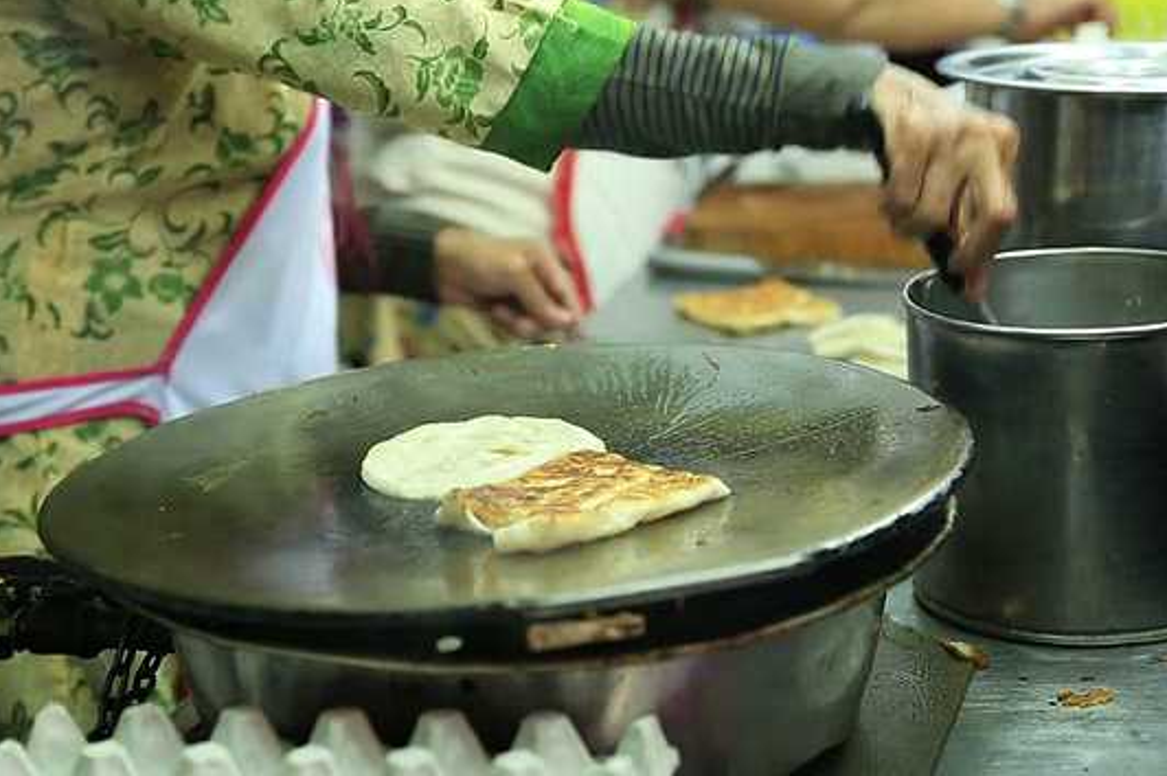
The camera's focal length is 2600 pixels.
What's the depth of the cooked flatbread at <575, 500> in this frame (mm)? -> 1540 mm
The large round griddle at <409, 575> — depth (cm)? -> 147.6 cm
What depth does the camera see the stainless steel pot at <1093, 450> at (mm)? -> 1827 mm
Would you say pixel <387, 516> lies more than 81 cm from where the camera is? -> Yes
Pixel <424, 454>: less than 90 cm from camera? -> No
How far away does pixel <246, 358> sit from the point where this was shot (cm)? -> 212.1 cm
